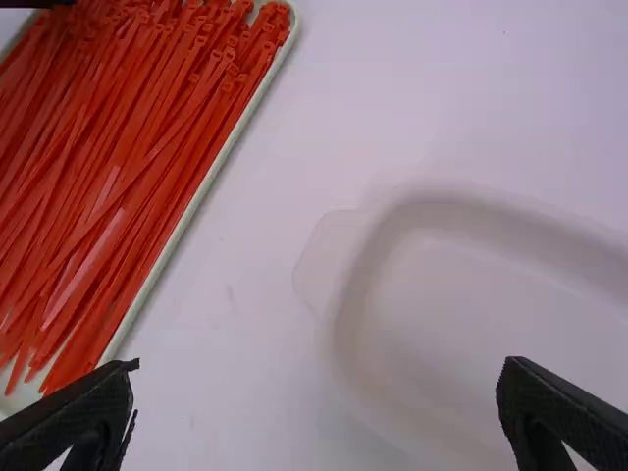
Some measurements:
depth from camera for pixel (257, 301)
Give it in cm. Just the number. 26.0
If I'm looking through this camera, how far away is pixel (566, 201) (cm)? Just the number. 25.2
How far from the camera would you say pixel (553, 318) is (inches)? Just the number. 9.0
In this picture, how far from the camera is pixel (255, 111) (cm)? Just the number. 30.9
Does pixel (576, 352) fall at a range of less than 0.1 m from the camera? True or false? false
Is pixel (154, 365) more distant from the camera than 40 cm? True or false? false
